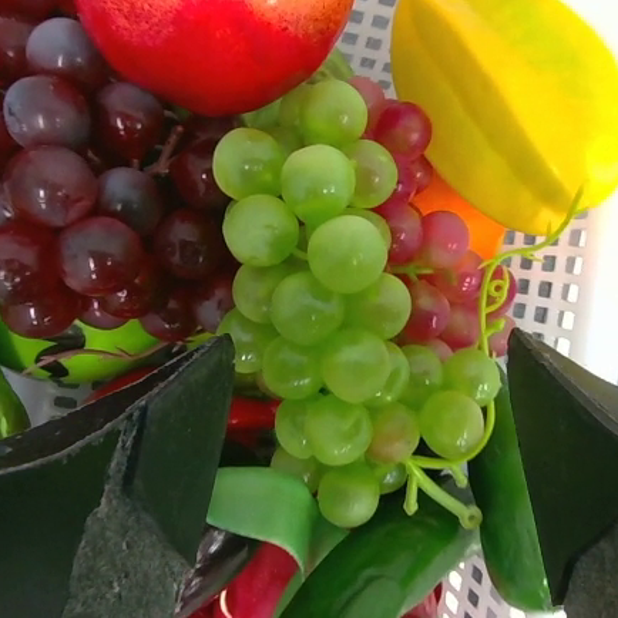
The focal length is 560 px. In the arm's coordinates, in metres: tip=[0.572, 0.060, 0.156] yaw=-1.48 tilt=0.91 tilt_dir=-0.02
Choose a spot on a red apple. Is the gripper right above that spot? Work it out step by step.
Red apple: pixel (217, 20)
Going straight down, the gripper lands at: (369, 348)
Error right in the picture ≈ -0.037 m
Error up in the picture ≈ 0.078 m
Picture right, in the arm's axes = (cos(yaw), sin(yaw)) = (cos(-1.48), sin(-1.48)) = (0.091, -0.996)
Picture up, in the arm's axes = (-sin(yaw), cos(yaw)) = (0.996, 0.091)
Move = error right × picture right + error up × picture up = -0.037 × (0.091, -0.996) + 0.078 × (0.996, 0.091) = (0.074, 0.044) m
Target = tip + move = (0.572, 0.060) + (0.074, 0.044) = (0.646, 0.104) m
Distance to move = √(0.074² + 0.044²) = 0.086 m
Lined up (within 0.02 m)? 0.086 ≥ 0.02, so no
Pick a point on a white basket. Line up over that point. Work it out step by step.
White basket: pixel (574, 294)
Going straight down, the gripper lands at: (369, 348)
Error right in the picture ≈ 0.081 m
Error up in the picture ≈ 0.014 m
Picture right, in the arm's axes = (cos(yaw), sin(yaw)) = (cos(-1.48), sin(-1.48)) = (0.091, -0.996)
Picture up, in the arm's axes = (-sin(yaw), cos(yaw)) = (0.996, 0.091)
Move = error right × picture right + error up × picture up = 0.081 × (0.091, -0.996) + 0.014 × (0.996, 0.091) = (0.021, -0.079) m
Target = tip + move = (0.572, 0.060) + (0.021, -0.079) = (0.593, -0.019) m
Distance to move = √(0.021² + (-0.079)²) = 0.082 m
Lined up already (within 0.02 m)? 0.082 ≥ 0.02, so no
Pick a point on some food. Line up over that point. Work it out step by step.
Food: pixel (533, 155)
Going straight down, the gripper lands at: (369, 348)
Error right in the picture ≈ 0.053 m
Error up in the picture ≈ 0.056 m
Picture right, in the arm's axes = (cos(yaw), sin(yaw)) = (cos(-1.48), sin(-1.48)) = (0.091, -0.996)
Picture up, in the arm's axes = (-sin(yaw), cos(yaw)) = (0.996, 0.091)
Move = error right × picture right + error up × picture up = 0.053 × (0.091, -0.996) + 0.056 × (0.996, 0.091) = (0.061, -0.048) m
Target = tip + move = (0.572, 0.060) + (0.061, -0.048) = (0.633, 0.012) m
Distance to move = √(0.061² + (-0.048)²) = 0.078 m
Lined up already (within 0.02 m)? 0.078 ≥ 0.02, so no
